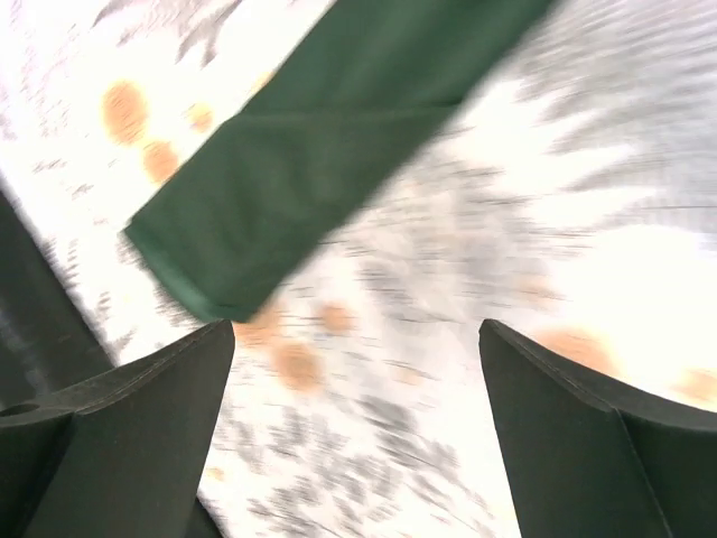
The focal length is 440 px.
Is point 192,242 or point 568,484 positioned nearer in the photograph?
point 568,484

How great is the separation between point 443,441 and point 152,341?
190mm

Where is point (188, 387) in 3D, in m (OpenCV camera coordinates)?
(-0.043, 0.029, 0.111)

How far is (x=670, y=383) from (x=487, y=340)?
116mm

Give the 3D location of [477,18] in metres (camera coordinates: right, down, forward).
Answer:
(0.050, -0.107, 0.183)

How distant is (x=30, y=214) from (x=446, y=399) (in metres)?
0.30

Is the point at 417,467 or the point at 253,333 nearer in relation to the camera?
the point at 417,467

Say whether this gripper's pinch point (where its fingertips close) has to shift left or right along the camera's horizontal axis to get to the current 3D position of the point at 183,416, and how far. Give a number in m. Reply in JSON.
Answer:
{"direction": "left", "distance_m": 0.042}

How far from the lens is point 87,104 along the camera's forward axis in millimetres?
276

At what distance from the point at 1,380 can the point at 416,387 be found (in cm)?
32.1

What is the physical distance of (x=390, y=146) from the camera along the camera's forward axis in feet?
0.65

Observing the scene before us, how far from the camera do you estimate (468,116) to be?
208mm

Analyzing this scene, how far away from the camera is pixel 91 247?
11.40 inches

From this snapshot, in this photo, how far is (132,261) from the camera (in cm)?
28.0

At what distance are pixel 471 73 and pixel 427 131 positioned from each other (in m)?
0.03

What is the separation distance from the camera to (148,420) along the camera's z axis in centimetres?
9.1

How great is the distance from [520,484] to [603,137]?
15.4cm

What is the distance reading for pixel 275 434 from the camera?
0.26m

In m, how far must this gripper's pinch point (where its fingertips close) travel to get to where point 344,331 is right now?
0.09

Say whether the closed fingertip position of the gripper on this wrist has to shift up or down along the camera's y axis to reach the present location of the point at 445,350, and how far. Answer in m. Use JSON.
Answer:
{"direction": "down", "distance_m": 0.020}

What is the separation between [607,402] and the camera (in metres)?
0.08

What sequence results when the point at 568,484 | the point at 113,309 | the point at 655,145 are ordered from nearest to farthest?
the point at 568,484
the point at 655,145
the point at 113,309

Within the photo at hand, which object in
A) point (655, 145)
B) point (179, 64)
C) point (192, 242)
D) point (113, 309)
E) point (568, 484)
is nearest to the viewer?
point (568, 484)

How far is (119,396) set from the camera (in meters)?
0.08

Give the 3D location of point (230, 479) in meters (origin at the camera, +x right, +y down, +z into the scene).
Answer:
(-0.082, 0.131, 0.279)

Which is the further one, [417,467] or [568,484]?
[417,467]

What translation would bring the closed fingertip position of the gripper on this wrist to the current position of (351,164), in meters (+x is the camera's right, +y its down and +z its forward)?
(-0.002, -0.070, 0.054)
